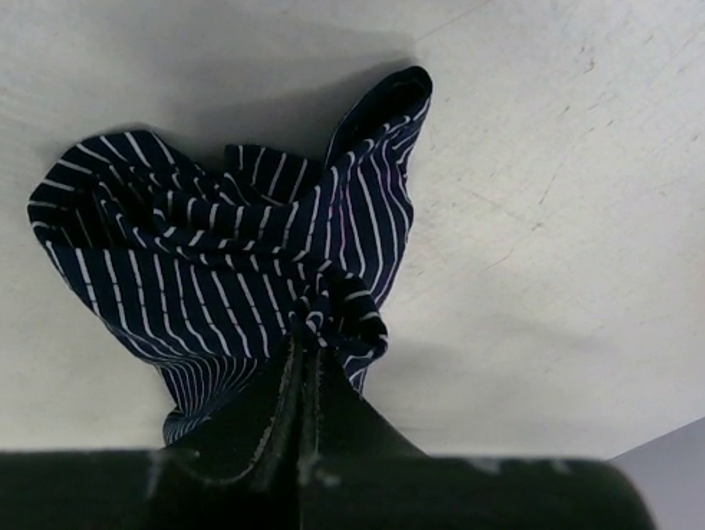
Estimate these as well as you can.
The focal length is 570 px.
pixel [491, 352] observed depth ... 13.6 in
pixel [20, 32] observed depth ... 5.0 in
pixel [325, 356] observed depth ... 4.8 in
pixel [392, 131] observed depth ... 6.5 in
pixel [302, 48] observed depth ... 5.9 in
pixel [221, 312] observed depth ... 7.2 in
